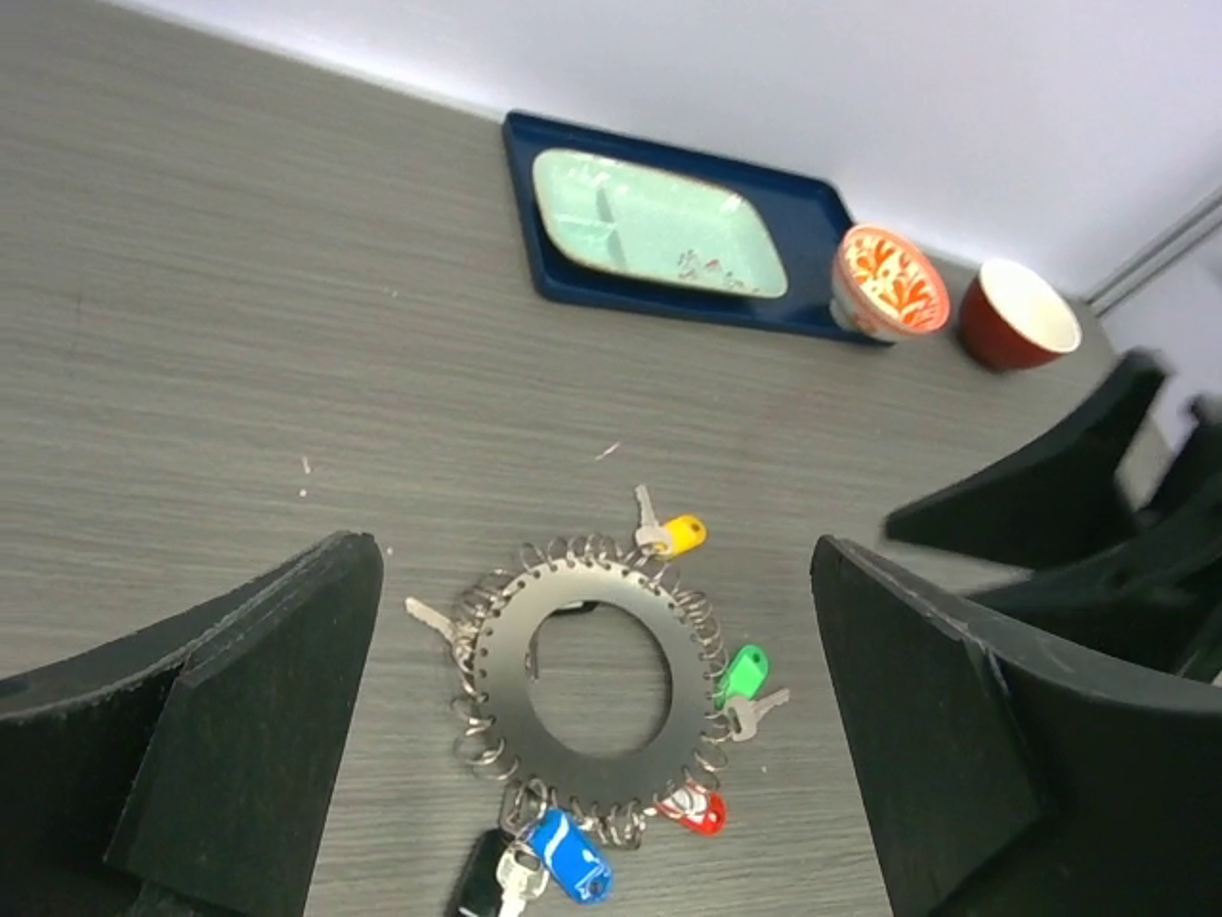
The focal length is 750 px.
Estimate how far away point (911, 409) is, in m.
0.65
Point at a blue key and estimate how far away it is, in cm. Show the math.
Position in the image: (579, 868)
Edge pixels: (551, 875), (589, 843)
Size in pixels = sqrt((589 - 551)^2 + (875 - 843)^2) = 50 px
Physical size: about 2.2 cm
Depth = focal length * physical size / size in pixels = 750 * 2.2 / 50 = 33.0 cm
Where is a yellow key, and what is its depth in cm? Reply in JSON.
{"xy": [690, 533], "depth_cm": 47.8}
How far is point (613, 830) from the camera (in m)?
0.37
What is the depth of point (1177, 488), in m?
0.24
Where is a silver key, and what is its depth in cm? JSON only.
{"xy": [524, 877], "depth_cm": 33.8}
